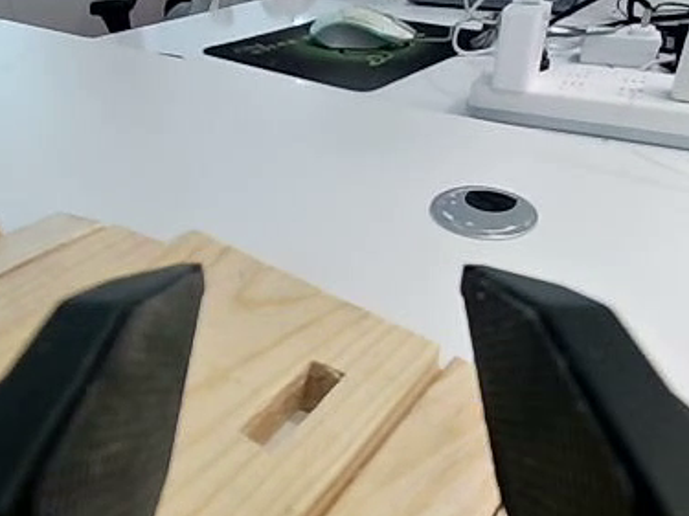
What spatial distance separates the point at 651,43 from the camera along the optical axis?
0.559m

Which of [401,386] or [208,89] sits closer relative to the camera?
[401,386]

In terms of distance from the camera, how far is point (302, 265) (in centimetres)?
27.9

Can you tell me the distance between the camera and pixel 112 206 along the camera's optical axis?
331 millimetres

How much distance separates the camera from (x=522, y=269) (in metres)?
0.279

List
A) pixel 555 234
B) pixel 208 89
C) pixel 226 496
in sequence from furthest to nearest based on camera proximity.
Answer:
1. pixel 208 89
2. pixel 555 234
3. pixel 226 496

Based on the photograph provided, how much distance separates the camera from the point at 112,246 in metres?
0.255

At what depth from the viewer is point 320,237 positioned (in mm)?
301

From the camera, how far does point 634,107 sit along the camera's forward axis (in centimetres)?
40.7

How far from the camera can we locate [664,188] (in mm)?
351

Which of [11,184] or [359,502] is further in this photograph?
[11,184]

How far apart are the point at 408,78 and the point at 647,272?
1.149 feet

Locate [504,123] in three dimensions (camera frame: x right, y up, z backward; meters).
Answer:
(0.122, 0.103, -0.438)

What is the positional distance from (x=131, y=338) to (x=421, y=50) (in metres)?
0.632

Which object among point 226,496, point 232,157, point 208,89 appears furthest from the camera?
point 208,89

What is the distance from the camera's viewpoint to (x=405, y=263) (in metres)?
0.282

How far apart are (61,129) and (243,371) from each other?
1.136 feet

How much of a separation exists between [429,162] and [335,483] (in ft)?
0.889

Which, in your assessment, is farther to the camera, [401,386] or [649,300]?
[649,300]

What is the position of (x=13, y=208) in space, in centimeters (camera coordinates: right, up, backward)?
(-20.1, 3.0, -32.9)

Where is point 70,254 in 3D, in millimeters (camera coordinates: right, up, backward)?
(-125, 2, -249)

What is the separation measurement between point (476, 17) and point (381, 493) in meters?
0.756

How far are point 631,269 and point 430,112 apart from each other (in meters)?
0.231
